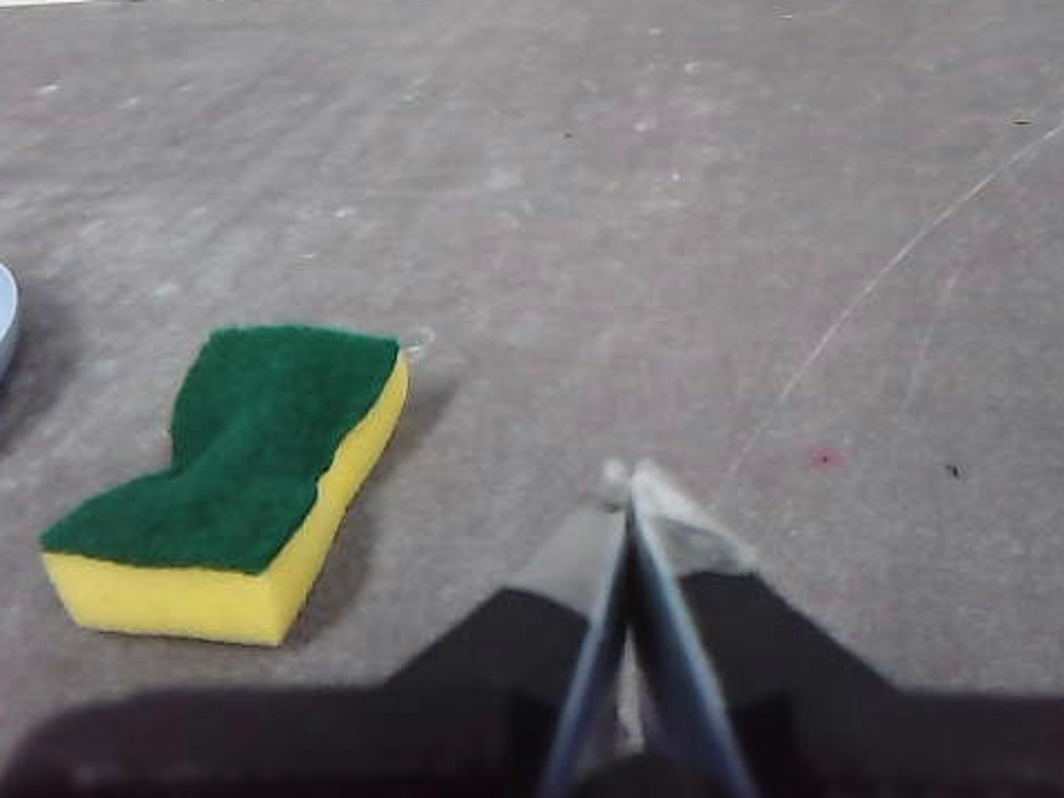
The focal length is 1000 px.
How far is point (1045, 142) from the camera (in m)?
0.46
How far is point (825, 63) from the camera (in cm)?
56.7
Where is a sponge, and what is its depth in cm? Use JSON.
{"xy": [207, 548], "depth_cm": 25.3}
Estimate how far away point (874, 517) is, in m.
0.28
